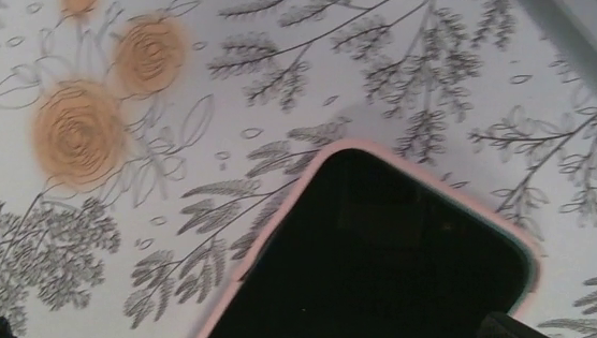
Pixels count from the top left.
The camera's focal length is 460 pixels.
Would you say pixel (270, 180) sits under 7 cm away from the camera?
no
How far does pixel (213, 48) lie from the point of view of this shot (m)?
0.163 m
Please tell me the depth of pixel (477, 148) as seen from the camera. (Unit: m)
0.153 m
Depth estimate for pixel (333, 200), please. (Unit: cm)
14.7 cm
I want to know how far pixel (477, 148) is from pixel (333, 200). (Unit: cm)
4.8 cm
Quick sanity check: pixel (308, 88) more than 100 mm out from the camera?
yes
